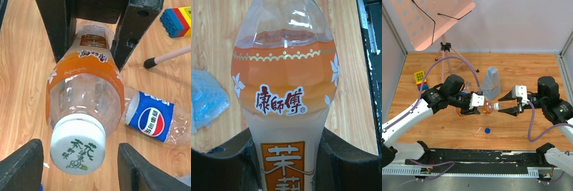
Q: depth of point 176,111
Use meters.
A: 0.506 m
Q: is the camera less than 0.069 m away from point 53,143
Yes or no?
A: no
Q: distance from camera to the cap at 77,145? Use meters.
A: 0.138 m
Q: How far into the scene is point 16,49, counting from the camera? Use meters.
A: 0.526 m
